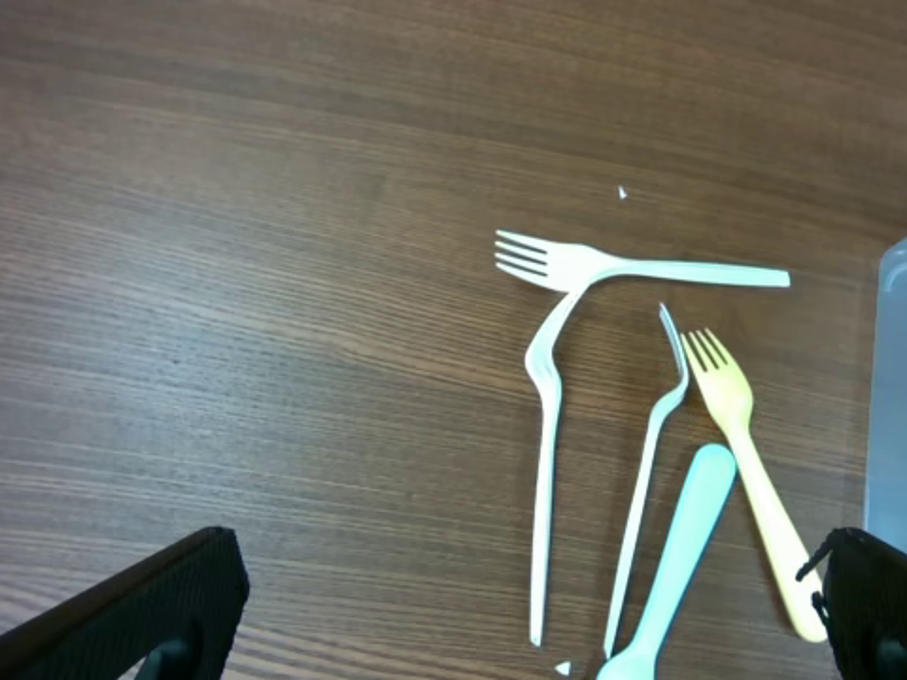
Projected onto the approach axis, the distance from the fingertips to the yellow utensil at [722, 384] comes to 20.3 cm.
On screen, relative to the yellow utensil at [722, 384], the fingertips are lower.
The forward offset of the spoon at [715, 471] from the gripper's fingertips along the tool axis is 17.5 cm.
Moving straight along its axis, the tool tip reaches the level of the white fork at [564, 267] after 23.7 cm.
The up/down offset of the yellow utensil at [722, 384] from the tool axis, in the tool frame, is 8.6 cm down.
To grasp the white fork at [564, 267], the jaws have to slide right.
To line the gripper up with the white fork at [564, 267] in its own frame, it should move 1.3 cm right and 3.5 cm down.
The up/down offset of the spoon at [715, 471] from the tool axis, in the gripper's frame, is 12.0 cm down.
